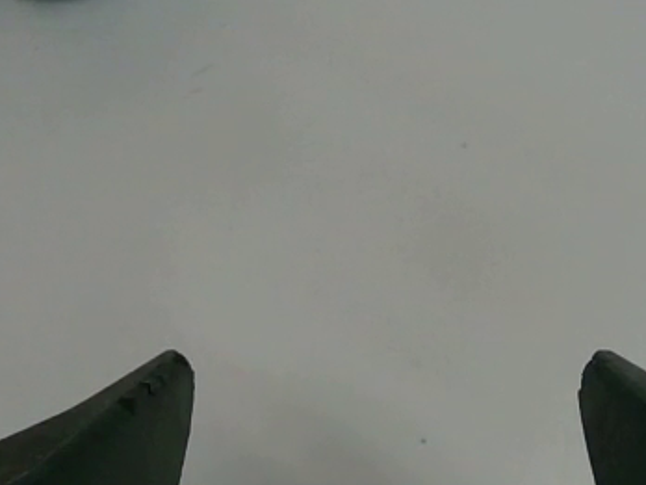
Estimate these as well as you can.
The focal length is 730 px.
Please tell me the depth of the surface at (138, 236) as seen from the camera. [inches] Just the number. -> 17.2
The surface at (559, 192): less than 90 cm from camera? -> Yes.
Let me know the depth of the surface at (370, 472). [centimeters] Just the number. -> 35.1
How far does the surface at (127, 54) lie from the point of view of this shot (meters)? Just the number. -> 0.501
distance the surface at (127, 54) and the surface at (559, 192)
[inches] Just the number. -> 11.7
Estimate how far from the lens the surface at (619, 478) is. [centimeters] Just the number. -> 11.9
